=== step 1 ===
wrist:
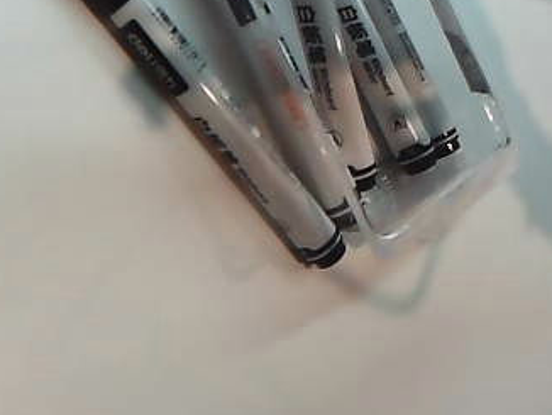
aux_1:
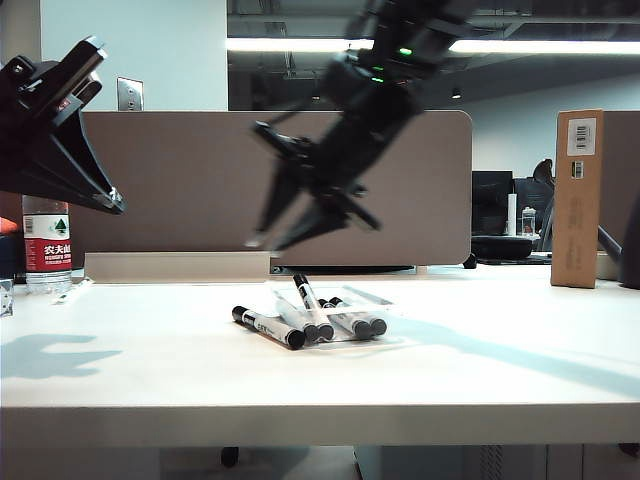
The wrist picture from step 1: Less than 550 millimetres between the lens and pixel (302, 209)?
yes
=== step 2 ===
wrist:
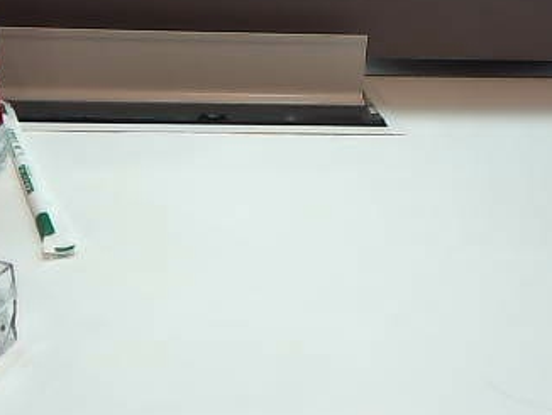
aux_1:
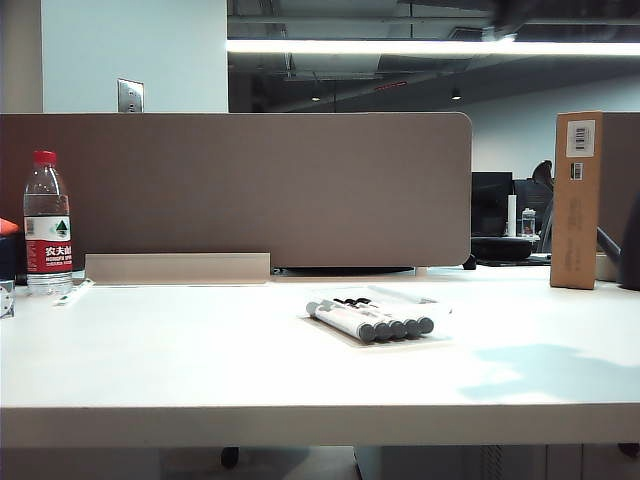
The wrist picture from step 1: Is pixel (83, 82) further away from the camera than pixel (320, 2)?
no
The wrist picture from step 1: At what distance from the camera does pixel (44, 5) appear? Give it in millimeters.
234 millimetres
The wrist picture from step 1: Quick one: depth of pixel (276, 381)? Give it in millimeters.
262 millimetres
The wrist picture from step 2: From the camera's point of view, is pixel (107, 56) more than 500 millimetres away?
yes
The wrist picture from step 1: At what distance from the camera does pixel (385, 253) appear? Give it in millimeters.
306 millimetres
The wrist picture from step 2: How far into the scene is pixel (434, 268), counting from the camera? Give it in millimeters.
468 millimetres
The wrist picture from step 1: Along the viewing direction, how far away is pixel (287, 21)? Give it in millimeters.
291 millimetres
